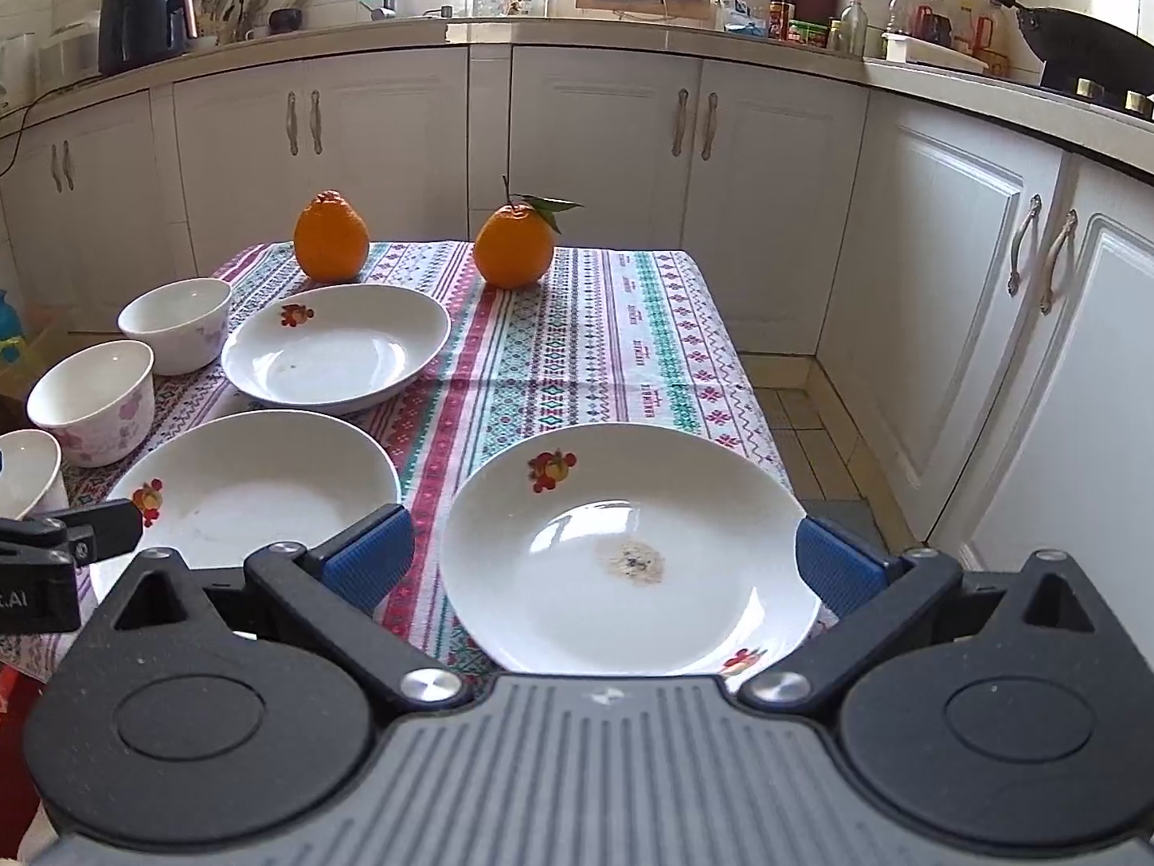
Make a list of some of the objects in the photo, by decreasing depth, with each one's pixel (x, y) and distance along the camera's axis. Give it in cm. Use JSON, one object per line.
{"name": "orange fruit", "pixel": [514, 248], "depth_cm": 55.4}
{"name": "orange fruit", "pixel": [331, 242], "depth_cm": 54.0}
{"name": "white floral bowl", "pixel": [172, 323], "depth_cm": 42.8}

